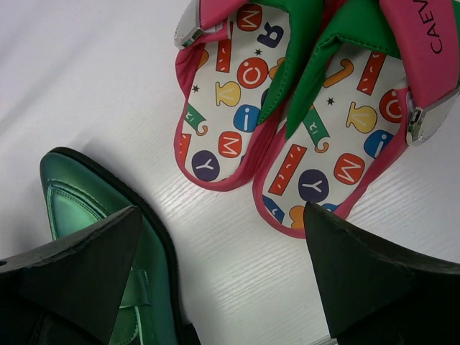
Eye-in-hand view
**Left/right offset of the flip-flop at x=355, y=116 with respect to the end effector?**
right 10.0 centimeters

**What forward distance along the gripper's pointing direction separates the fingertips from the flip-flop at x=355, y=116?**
9.0 centimeters

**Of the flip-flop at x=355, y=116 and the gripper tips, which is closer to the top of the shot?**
the flip-flop at x=355, y=116

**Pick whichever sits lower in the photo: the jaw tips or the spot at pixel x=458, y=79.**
the jaw tips

